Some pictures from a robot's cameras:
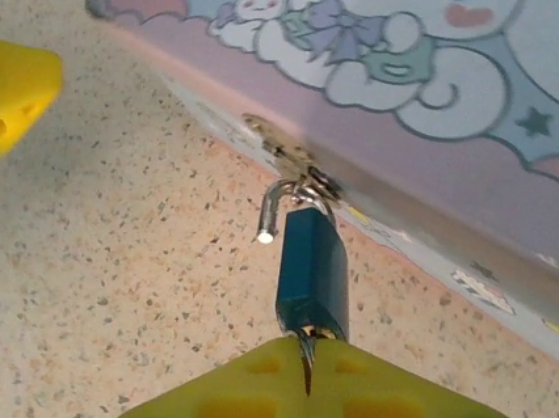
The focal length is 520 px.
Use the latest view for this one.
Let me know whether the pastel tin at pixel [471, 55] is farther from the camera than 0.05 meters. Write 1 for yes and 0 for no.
1
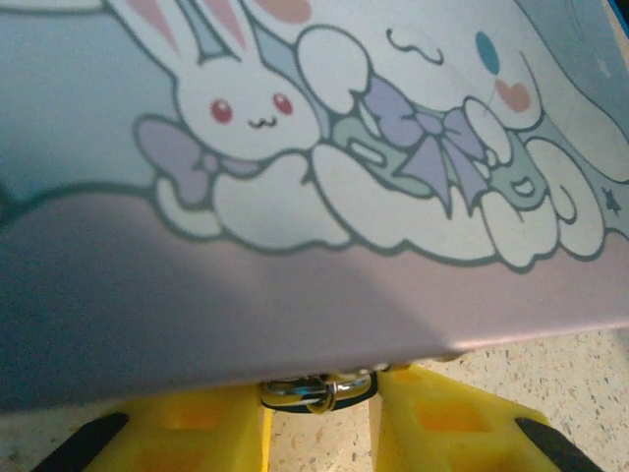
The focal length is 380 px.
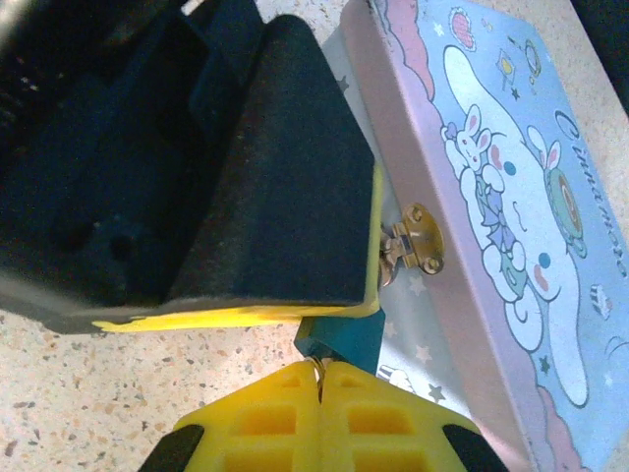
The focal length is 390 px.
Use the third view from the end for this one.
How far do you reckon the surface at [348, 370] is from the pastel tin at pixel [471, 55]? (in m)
It's about 0.062 meters.
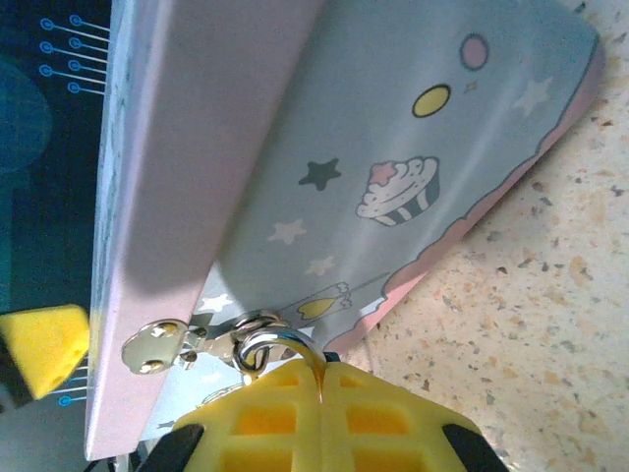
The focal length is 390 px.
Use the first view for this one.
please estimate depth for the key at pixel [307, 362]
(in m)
Somewhere near 0.083 meters.
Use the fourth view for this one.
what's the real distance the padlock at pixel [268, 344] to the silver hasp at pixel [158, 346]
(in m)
Close to 0.025 meters.
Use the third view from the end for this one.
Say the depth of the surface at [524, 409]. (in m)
0.065 meters, roughly.
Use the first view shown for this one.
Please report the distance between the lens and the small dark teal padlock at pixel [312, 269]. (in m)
Somewhere near 0.098 meters.
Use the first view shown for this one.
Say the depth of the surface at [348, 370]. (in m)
0.082 meters, roughly.
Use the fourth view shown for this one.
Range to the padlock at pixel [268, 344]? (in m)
Looks like 0.091 meters.
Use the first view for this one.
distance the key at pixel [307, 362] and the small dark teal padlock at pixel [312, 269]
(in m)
Estimated: 0.020 meters.
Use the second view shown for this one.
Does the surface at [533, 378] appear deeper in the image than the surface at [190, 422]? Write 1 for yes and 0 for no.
1
